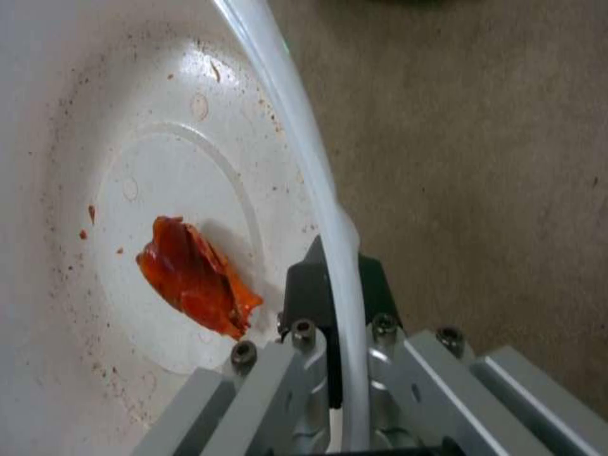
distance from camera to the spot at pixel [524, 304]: 682 millimeters
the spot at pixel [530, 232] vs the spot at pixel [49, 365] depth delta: 448 millimeters
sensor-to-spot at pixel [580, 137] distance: 601 millimeters
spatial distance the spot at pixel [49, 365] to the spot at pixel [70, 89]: 139 millimeters
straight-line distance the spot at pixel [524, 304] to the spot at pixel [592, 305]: 116 millimeters
